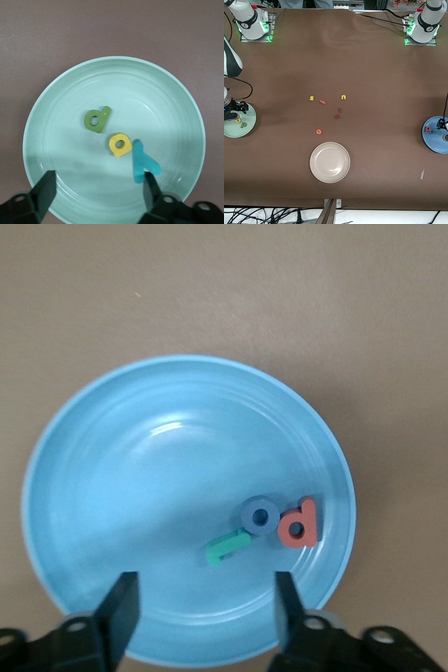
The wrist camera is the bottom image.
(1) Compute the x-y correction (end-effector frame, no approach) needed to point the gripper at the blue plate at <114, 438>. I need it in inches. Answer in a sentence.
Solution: Adjust 2.4 inches to the left and 2.6 inches up.
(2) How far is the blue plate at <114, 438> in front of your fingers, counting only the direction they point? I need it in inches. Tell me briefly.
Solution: 2.6 inches more.
